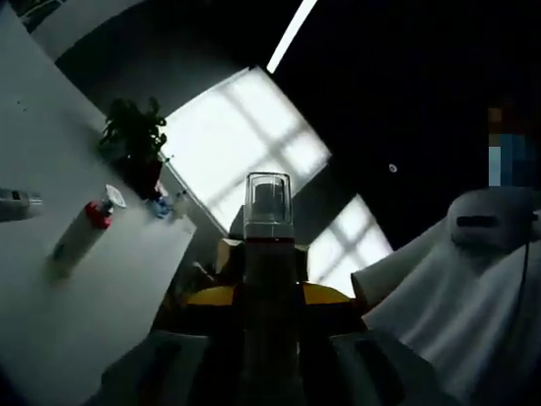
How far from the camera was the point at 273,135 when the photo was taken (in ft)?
8.574

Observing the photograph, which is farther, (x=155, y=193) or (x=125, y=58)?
(x=125, y=58)

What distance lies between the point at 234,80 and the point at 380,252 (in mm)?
3606

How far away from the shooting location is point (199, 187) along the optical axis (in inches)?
92.05

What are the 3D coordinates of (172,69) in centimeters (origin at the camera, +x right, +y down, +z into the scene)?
(-128.6, -173.1, 210.0)

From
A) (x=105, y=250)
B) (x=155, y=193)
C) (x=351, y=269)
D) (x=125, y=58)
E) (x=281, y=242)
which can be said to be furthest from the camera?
(x=351, y=269)

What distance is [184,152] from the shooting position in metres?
2.266

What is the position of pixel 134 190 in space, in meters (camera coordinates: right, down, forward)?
(-0.667, -0.050, 0.866)

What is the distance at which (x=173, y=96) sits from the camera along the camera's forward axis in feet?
7.031

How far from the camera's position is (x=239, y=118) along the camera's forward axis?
2467 millimetres

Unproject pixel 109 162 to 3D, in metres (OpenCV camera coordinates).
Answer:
(-0.745, -0.176, 0.741)

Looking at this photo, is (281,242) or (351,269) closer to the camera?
(281,242)

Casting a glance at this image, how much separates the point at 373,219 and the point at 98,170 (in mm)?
3519

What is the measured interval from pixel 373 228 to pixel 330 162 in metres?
1.356

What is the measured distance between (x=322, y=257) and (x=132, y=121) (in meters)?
2.741

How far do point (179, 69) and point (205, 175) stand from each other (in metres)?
1.501

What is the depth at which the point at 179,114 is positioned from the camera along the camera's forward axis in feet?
7.287

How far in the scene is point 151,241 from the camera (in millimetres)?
651

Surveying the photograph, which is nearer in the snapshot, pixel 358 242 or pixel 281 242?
pixel 281 242

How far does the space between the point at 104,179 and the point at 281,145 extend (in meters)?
2.302

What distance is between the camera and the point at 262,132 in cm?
256.5

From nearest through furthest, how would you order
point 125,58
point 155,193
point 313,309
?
point 313,309
point 155,193
point 125,58

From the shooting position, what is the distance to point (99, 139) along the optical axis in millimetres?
742
